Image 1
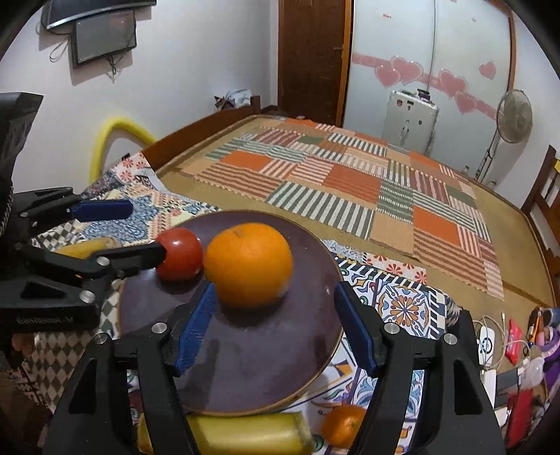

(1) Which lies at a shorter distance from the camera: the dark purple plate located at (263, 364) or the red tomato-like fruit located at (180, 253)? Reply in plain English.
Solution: That would be the dark purple plate.
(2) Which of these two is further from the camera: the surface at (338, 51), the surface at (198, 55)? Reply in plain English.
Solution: the surface at (338, 51)
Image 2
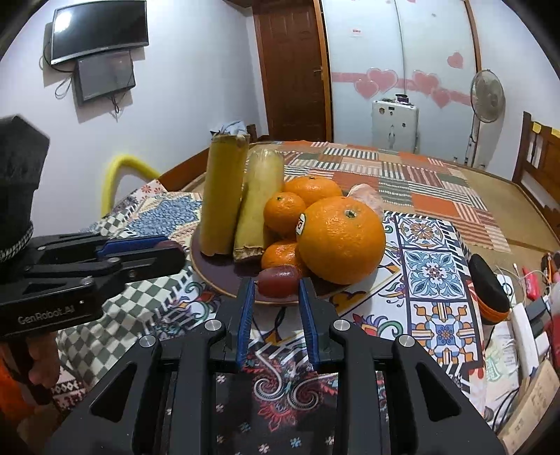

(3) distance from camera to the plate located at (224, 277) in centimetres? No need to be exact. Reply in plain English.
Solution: Roughly 18 cm.
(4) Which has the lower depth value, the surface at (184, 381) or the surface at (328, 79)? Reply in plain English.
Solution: It's the surface at (184, 381).
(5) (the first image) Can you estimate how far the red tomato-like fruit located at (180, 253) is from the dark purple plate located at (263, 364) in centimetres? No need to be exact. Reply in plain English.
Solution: About 11 cm apart.
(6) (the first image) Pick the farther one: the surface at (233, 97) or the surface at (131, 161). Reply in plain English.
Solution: It would be the surface at (233, 97).
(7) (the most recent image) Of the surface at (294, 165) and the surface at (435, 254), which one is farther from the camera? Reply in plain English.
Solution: I think the surface at (294, 165).
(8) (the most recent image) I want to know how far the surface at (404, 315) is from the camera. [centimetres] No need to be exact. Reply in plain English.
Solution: Somewhere near 14 cm.
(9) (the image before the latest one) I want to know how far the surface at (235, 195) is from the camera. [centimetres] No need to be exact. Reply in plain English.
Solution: Roughly 62 cm.
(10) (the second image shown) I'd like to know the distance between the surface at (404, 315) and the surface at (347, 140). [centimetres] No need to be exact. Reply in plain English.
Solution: Just about 208 cm.
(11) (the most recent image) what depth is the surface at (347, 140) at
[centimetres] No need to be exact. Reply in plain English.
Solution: Roughly 188 cm from the viewpoint.
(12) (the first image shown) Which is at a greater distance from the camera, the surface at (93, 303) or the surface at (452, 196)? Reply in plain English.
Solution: That would be the surface at (452, 196).
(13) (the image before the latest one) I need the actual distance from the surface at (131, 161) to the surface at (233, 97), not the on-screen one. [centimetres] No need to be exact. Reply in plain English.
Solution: About 131 cm.
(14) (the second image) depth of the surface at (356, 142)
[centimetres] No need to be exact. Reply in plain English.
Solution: It's roughly 185 cm from the lens.
